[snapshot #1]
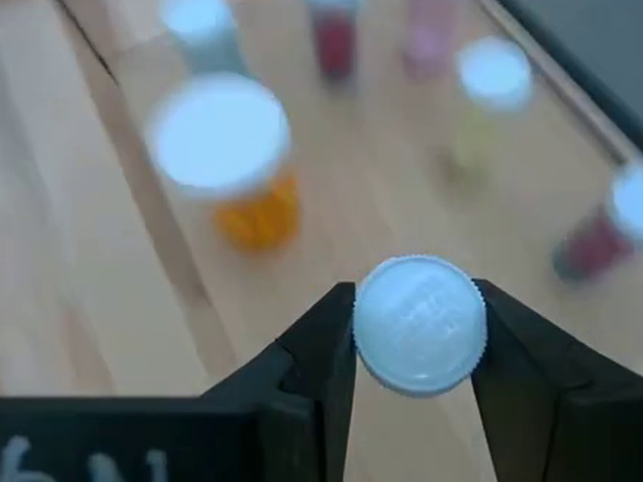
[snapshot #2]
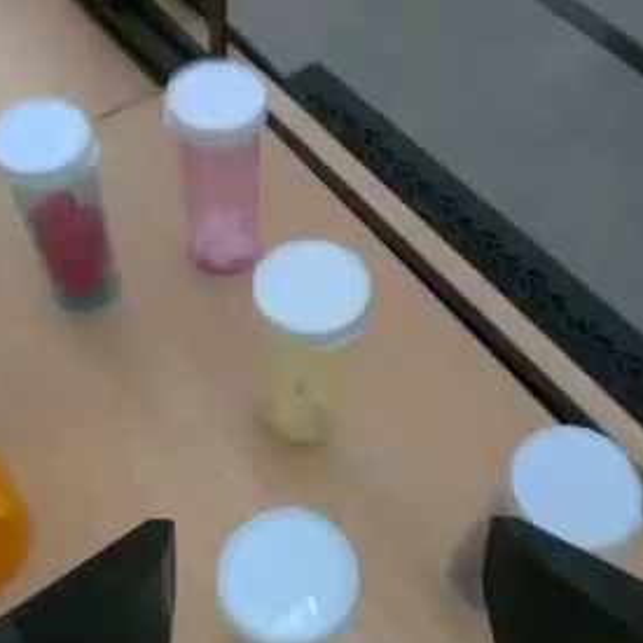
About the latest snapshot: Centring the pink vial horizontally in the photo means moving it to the right.
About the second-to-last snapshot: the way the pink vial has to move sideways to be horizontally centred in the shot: left.
